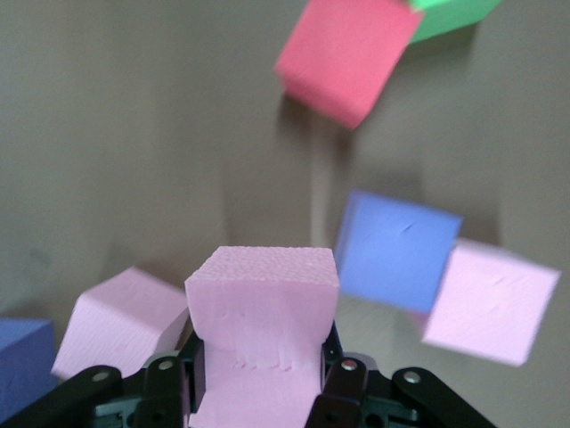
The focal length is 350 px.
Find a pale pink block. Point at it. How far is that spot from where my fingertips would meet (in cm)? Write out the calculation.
Where the fingertips would meet: at (266, 348), depth ≈ 16.4 cm
Pale pink block: at (493, 298), depth ≈ 20.3 cm
Forward = object depth − fingertip depth = 20.3 − 16.4 = 3.9 cm
Right of the fingertips ≈ 13.2 cm
Down from the fingertips ≈ -1.5 cm
Total distance = √(forward² + right² + down²) = √(3.9² + 13.2² + (-1.5)²) = 13.8 cm
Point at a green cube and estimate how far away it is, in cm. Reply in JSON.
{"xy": [446, 15], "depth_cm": 20.5}
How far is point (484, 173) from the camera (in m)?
0.252
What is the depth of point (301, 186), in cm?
26.4
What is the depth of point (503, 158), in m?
0.249
